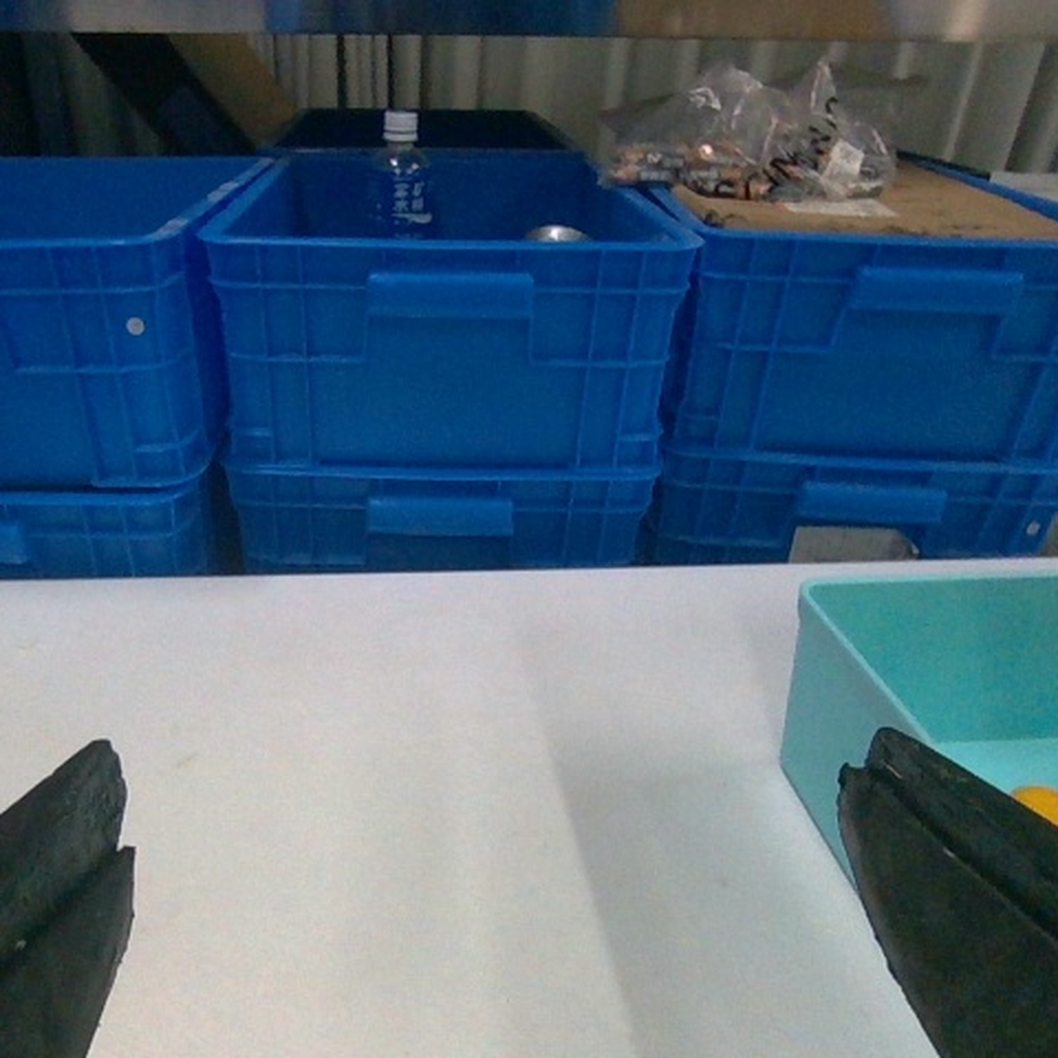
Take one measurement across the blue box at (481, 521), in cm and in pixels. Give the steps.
Actual size: about 29.3 cm
Edges: (238, 517), (639, 524)
Size in pixels = sqrt((639 - 238)^2 + (524 - 517)^2) = 401 px
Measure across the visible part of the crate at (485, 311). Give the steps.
Actual size: about 29.2 cm
Edges: (223, 311), (675, 311)
Size in pixels = 675 - 223 = 452 px
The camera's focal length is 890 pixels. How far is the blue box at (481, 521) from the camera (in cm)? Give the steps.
Distance from the camera = focal length * actual size / size in pixels = 890 * 29.3 / 401 = 65.0 cm
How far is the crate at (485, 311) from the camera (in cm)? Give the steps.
Distance from the camera = focal length * actual size / size in pixels = 890 * 29.2 / 452 = 57.5 cm
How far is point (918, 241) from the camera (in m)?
0.580
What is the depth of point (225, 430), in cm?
64.1
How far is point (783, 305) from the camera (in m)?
0.606
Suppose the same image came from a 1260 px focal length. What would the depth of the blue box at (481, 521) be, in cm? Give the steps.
Distance from the camera = focal length * actual size / size in pixels = 1260 * 29.3 / 401 = 92.1 cm
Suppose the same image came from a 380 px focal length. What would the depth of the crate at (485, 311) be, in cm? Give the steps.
Distance from the camera = focal length * actual size / size in pixels = 380 * 29.2 / 452 = 24.5 cm
